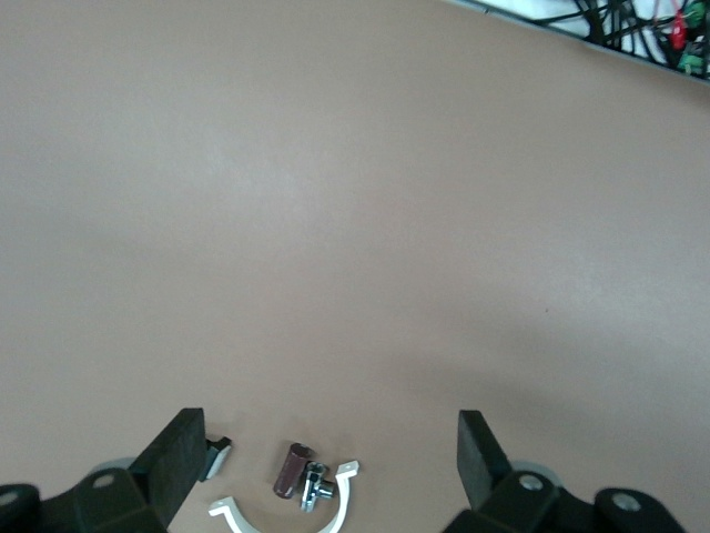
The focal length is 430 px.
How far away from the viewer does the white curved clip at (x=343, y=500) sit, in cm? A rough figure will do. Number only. 53
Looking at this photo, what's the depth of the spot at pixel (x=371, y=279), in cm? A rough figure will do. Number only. 53
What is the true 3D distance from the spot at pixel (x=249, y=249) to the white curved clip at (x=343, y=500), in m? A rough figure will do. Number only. 0.33
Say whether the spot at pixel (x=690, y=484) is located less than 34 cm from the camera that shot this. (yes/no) No.
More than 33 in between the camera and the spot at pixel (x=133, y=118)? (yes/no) No.
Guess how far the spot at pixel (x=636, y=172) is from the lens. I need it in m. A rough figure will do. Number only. 0.51
